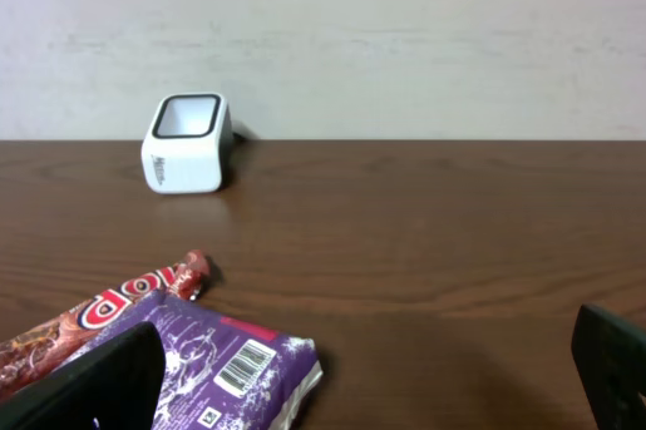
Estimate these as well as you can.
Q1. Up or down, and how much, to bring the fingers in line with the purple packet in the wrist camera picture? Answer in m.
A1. Offset is 0.093 meters down.

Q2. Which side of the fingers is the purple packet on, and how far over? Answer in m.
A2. Maybe 0.059 meters to the left.

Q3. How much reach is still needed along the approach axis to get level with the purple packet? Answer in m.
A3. Approx. 0.078 meters.

